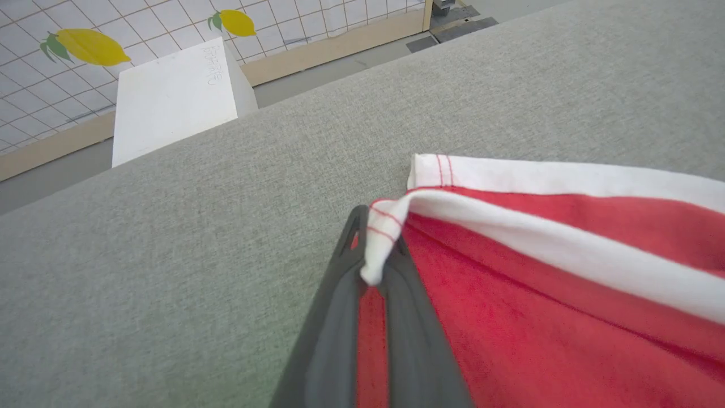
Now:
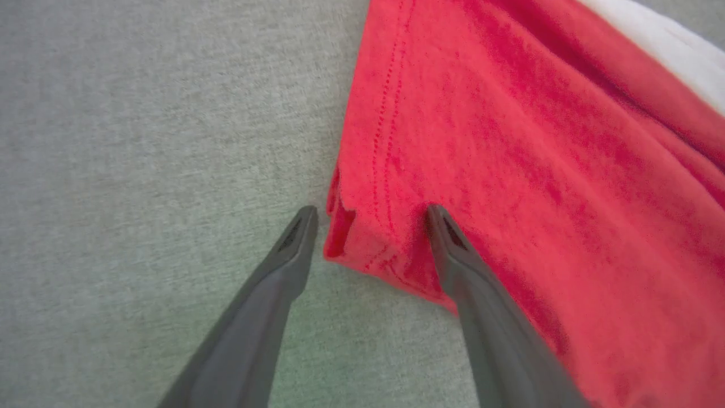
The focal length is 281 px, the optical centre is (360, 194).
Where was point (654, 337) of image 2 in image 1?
out of view
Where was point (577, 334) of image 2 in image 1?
out of view
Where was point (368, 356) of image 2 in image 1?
out of view
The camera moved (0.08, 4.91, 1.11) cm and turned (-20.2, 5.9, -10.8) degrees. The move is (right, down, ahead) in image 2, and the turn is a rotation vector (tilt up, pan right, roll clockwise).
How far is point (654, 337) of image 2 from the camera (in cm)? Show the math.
Match in image 1: out of view, so can't triangulate
Depth by eye: about 11.0 cm
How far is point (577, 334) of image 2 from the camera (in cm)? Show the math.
Match in image 1: out of view, so can't triangulate
Depth by eye: about 10.7 cm
